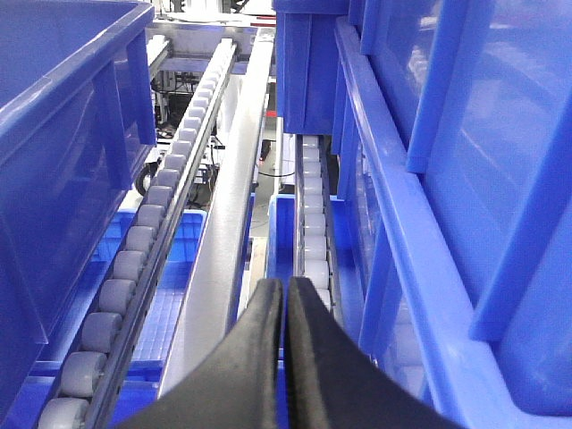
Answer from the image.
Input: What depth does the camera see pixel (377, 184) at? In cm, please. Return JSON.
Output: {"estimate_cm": 24.5}
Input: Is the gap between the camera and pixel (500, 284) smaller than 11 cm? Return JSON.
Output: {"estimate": false}
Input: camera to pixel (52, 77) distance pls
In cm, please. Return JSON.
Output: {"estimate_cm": 30.4}
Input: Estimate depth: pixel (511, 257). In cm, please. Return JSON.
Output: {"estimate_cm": 13.7}
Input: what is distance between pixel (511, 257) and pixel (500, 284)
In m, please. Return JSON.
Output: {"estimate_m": 0.011}
